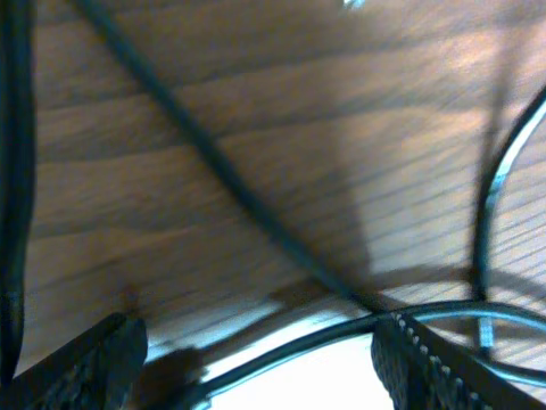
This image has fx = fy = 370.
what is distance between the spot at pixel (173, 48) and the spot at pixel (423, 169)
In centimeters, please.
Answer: I'd say 7.2 cm.
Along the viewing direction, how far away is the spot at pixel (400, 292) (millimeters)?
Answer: Estimated at 107 mm.
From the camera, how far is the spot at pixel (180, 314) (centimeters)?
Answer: The spot at pixel (180, 314) sits about 9.6 cm away.
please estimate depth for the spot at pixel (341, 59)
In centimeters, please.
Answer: It's about 9.3 cm away.
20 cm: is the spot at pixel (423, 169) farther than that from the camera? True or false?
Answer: False
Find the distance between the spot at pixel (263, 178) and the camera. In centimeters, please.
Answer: Approximately 9.4 cm.
